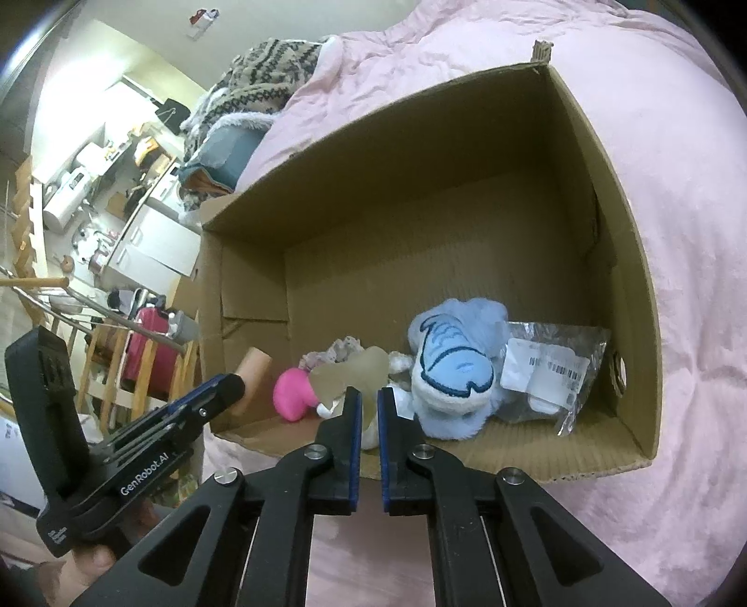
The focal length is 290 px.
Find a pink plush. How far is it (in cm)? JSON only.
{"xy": [292, 392], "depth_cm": 22.6}
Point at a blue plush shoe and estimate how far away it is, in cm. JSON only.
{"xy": [452, 374], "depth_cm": 13.0}
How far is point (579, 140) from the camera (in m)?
0.084
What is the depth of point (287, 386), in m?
0.227
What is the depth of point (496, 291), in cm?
18.6
